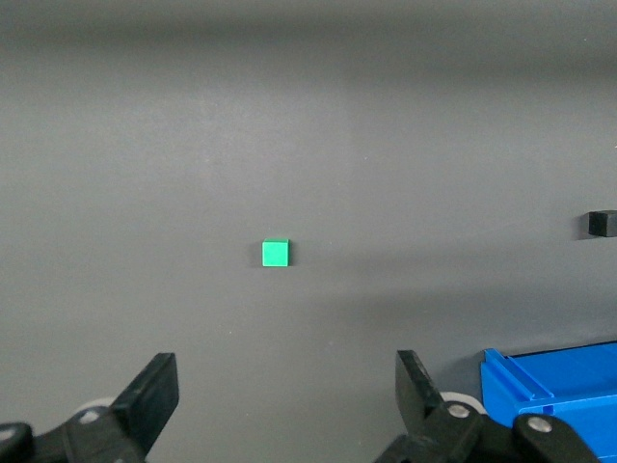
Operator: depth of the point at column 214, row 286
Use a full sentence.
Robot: Measured from the camera, the point at column 214, row 286 is 22.8 inches away.
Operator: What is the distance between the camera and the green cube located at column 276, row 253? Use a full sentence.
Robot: The scene depth at the green cube located at column 276, row 253 is 21.7 inches.
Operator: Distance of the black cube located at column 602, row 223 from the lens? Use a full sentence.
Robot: The scene depth at the black cube located at column 602, row 223 is 21.6 inches.
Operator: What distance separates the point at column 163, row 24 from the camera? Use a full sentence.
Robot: The scene depth at the point at column 163, row 24 is 20.5 inches.
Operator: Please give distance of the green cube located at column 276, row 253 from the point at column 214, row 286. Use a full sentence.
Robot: The estimated distance from the point at column 214, row 286 to the green cube located at column 276, row 253 is 4.5 inches.
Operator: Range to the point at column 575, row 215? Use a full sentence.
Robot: The point at column 575, row 215 sits 22.3 inches from the camera.
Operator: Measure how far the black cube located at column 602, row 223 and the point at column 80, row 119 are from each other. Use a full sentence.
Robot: distance from the black cube located at column 602, row 223 to the point at column 80, row 119 is roughly 30.8 inches
